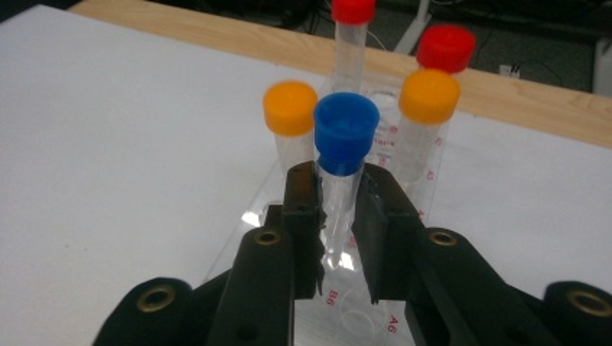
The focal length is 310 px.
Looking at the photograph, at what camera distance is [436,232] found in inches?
2.84

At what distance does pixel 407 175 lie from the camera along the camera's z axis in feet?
0.492

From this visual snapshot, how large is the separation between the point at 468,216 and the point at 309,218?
0.598 ft

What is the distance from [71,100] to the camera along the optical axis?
1.051ft

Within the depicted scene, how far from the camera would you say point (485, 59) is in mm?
1329

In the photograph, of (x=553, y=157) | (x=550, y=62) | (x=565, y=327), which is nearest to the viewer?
(x=565, y=327)

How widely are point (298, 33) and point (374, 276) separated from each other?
1.279ft

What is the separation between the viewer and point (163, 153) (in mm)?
268

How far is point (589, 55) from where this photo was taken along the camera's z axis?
1.308 meters

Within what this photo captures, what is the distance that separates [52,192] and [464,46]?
0.301 m

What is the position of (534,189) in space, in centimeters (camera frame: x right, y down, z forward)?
(16.8, 1.3, 22.8)

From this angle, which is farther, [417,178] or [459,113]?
[459,113]

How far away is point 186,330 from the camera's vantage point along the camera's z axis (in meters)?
0.054

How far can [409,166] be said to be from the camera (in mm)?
145

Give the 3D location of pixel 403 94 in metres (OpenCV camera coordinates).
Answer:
(0.037, -0.030, 0.120)

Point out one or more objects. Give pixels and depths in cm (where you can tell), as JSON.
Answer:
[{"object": "blue-capped tube", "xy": [344, 137], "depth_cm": 7.0}, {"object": "clear plastic rack", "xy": [361, 309]}]

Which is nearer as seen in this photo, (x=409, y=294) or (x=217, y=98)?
(x=409, y=294)

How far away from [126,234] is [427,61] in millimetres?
221
